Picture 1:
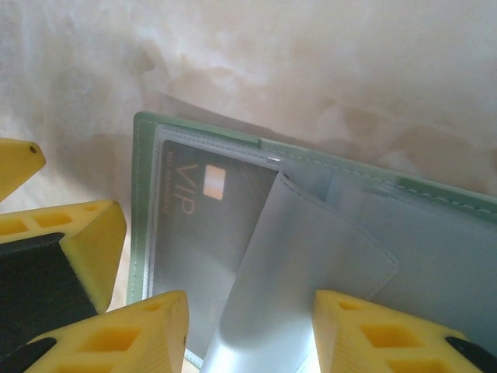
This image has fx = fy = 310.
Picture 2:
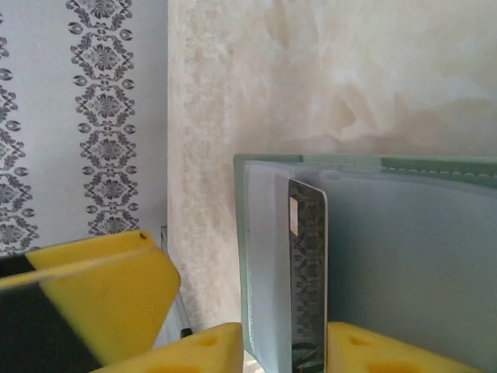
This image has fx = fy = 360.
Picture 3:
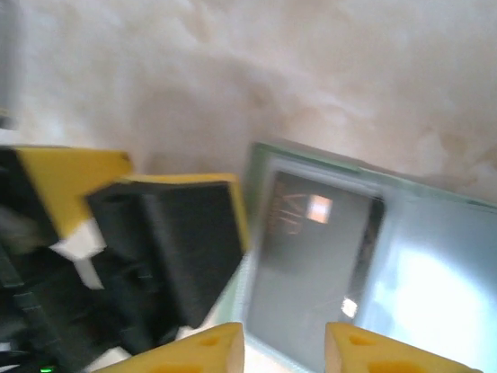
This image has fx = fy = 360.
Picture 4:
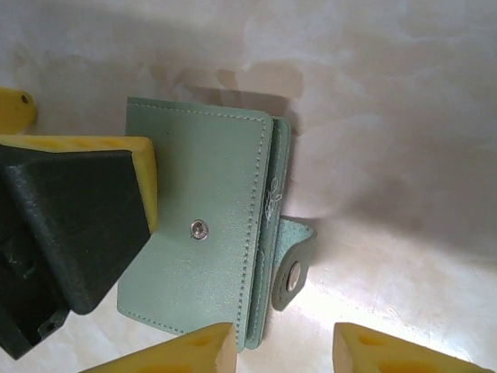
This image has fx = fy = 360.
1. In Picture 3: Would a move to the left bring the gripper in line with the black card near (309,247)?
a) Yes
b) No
b
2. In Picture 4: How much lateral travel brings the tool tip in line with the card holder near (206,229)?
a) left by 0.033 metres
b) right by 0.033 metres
a
